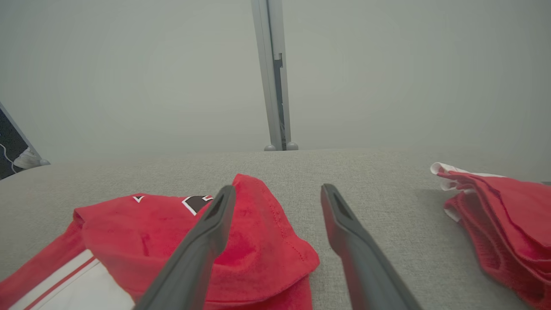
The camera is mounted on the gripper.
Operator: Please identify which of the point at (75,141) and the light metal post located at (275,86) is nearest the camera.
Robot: The light metal post located at (275,86) sits closer.
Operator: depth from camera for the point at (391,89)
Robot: Close to 22.7 inches.
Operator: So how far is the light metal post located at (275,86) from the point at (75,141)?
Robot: About 31.3 inches apart.
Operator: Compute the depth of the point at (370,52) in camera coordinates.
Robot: 21.1 inches.
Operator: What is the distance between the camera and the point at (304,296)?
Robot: I'd say 6.0 inches.
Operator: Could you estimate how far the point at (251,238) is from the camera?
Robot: I'd say 5.3 inches.
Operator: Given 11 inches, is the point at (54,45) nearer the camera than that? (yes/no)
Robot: no
